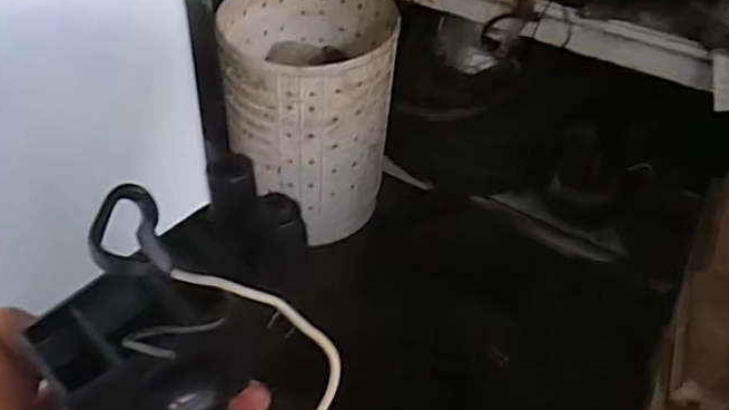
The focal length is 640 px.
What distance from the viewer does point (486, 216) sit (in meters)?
0.944

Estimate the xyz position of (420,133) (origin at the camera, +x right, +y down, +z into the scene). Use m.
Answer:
(0.079, -0.108, 0.979)

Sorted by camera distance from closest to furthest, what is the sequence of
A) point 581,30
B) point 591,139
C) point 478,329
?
point 581,30
point 478,329
point 591,139

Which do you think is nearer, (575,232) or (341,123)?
(341,123)

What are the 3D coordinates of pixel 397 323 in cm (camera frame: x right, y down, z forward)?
(4.3, 16.6, 91.0)

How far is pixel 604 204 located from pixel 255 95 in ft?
1.785

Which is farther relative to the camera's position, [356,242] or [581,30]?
[356,242]

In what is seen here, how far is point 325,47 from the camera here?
1.049 m

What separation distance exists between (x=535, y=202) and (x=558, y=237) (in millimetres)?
65

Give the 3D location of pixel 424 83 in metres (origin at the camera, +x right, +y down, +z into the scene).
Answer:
(0.092, -0.196, 1.051)

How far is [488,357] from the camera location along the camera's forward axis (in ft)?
3.024

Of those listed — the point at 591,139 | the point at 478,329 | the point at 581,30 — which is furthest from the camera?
the point at 591,139

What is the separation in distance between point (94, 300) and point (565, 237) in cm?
97.3

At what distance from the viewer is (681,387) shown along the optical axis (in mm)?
552

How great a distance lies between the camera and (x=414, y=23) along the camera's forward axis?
1026 millimetres

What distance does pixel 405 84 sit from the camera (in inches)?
42.47

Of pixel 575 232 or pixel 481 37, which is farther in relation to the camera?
pixel 575 232

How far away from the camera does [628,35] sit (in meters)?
0.816

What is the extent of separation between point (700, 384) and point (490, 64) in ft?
1.818

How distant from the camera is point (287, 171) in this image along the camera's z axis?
93.9 cm

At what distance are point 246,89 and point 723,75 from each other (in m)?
0.549

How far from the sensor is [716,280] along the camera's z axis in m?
0.618

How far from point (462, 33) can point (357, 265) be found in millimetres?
374
